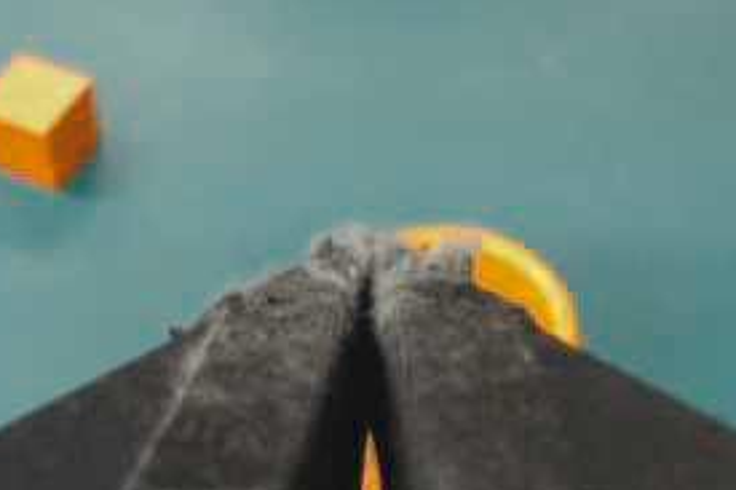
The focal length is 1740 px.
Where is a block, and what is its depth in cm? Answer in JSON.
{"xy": [36, 119], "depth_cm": 48.9}
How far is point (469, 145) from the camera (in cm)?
52.2
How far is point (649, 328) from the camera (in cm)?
48.1
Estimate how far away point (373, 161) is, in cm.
51.7
